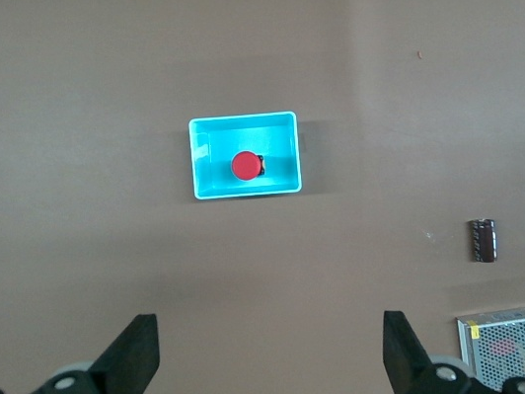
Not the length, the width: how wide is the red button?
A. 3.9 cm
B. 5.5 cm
A
